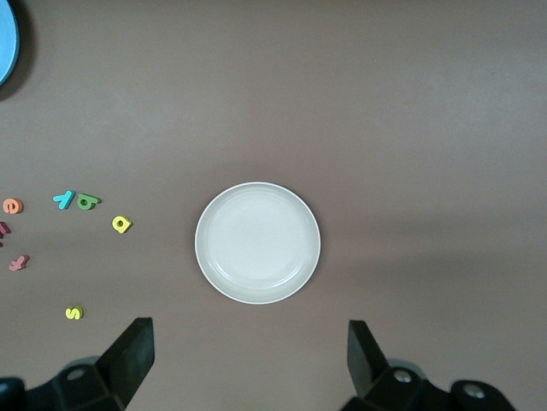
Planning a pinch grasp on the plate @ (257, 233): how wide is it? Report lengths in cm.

Around 19.8 cm

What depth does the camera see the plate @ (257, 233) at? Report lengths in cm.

Around 54.0 cm

